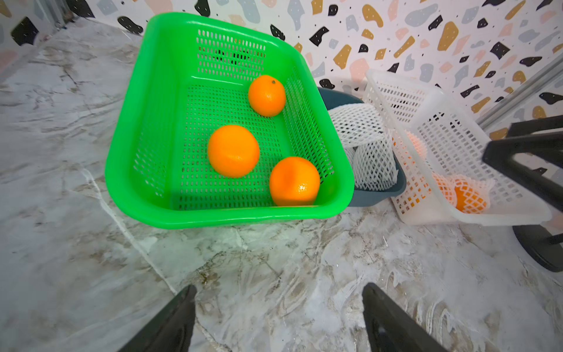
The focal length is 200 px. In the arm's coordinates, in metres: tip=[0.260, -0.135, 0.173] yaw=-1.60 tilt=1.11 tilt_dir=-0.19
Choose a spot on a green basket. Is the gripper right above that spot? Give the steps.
Green basket: at (227, 217)
Spot straight below the gripper: (234, 315)
Offset right in the image ≈ -0.026 m
Offset up in the image ≈ 0.069 m
Image right, in the arm's axes = (cos(yaw), sin(yaw)) = (cos(-1.60), sin(-1.60)) = (-0.029, -1.000)
Image up, in the arm's axes = (-sin(yaw), cos(yaw)) = (1.000, -0.029)
Move = offset right × image right + offset up × image up = -0.026 × (-0.029, -1.000) + 0.069 × (1.000, -0.029) = (0.070, 0.024) m
Goal = tip + move = (0.260, -0.135) + (0.070, 0.024) = (0.330, -0.111) m
Distance to move = √(0.070² + 0.024²) = 0.074 m
Lined up (within 0.02 m)? 0.074 ≥ 0.02, so no
